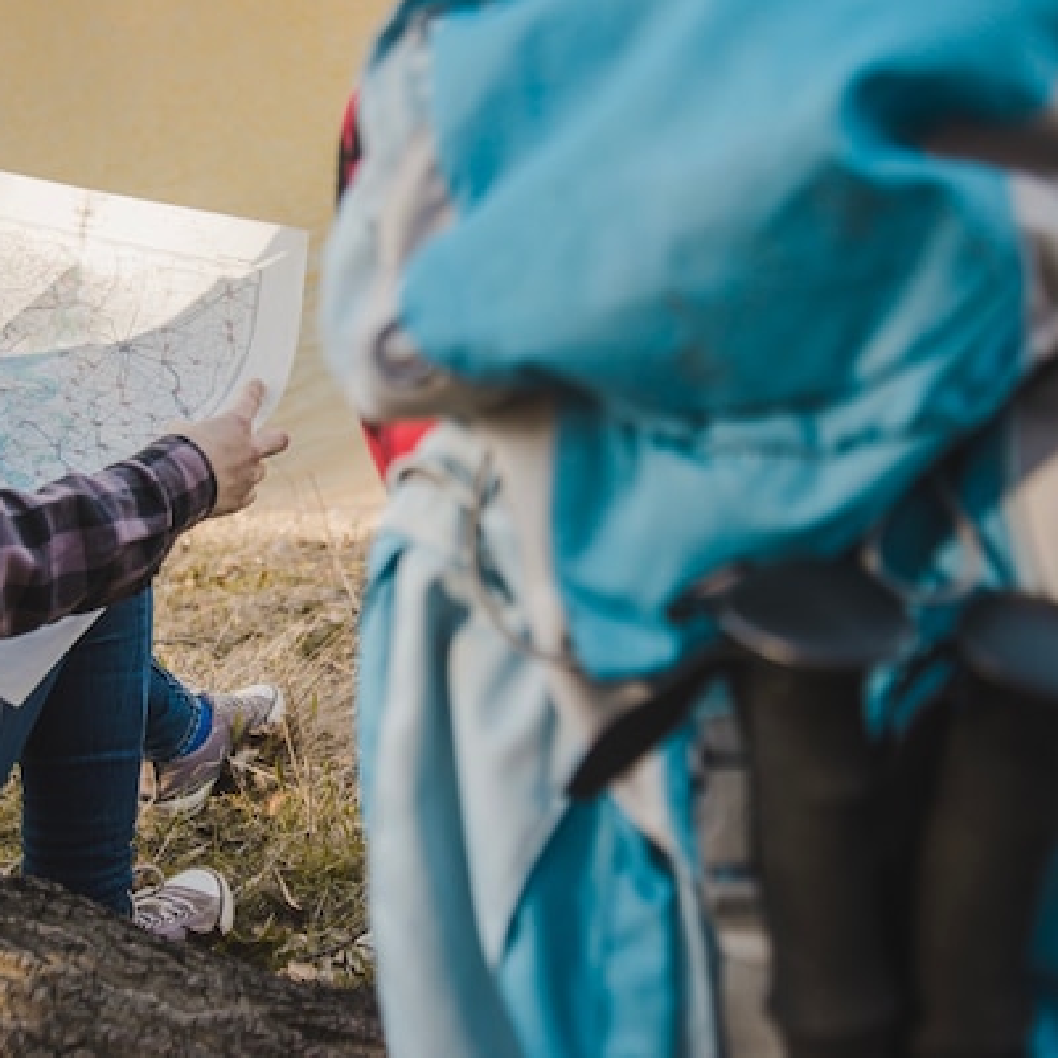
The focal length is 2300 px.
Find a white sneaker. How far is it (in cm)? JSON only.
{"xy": [215, 749], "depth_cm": 242.8}
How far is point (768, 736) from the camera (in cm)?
116.2
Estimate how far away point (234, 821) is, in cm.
242.5
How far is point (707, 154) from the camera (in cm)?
115.2
